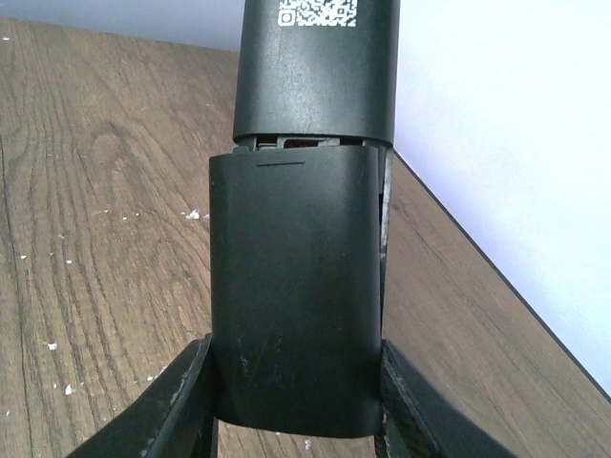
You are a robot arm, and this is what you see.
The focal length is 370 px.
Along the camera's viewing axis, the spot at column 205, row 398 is 8.6 cm out.
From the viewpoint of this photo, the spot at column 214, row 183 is 8.4 cm away.
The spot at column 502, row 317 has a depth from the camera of 45.5 cm.
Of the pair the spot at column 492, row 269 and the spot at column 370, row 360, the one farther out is the spot at column 492, row 269.
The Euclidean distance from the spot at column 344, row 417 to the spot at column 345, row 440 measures 23.9 cm.
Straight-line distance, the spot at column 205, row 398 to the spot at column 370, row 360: 3.9 cm.
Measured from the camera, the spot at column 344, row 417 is 7.9 cm away.
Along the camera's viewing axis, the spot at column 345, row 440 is 28.3 cm out.
